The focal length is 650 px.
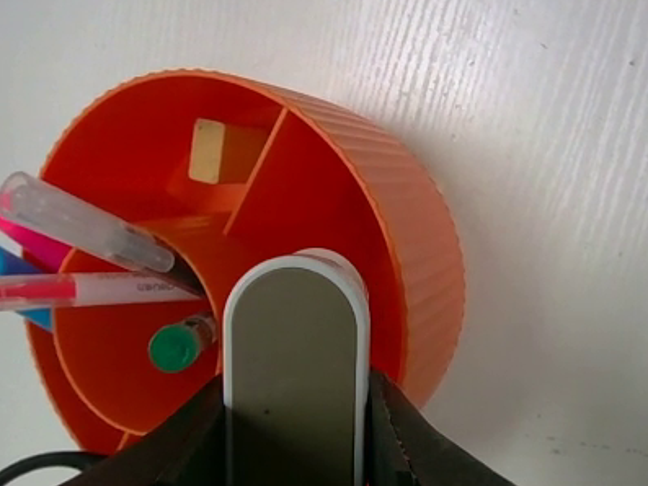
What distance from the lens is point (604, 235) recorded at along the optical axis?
23.5 centimetres

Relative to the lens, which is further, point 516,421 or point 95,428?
point 516,421

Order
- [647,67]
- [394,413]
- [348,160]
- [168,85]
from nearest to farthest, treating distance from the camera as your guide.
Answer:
[394,413] < [348,160] < [168,85] < [647,67]

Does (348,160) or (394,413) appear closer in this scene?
(394,413)

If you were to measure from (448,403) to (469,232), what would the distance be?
0.237 ft

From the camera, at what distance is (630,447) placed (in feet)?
0.78

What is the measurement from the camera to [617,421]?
0.24 metres

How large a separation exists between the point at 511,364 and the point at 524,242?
4.9 centimetres

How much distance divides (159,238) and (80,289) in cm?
3.1

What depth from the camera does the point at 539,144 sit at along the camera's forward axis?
0.793ft

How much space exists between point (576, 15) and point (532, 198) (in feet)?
0.21

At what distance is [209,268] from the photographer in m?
0.17

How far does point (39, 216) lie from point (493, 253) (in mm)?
170

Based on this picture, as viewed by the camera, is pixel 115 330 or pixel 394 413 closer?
pixel 394 413

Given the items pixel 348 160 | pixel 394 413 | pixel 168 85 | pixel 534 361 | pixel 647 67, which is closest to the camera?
pixel 394 413

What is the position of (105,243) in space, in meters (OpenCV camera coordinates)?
(-0.052, 0.000, 0.154)

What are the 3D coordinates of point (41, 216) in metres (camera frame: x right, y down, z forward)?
(-0.061, -0.006, 0.140)

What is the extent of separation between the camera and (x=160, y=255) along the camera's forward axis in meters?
0.17

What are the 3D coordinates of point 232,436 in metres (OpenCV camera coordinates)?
(-0.018, 0.038, 0.124)

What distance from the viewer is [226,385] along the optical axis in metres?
0.12

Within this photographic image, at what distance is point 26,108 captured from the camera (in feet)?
1.15

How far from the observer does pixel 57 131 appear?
1.128 ft

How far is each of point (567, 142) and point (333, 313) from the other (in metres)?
0.15
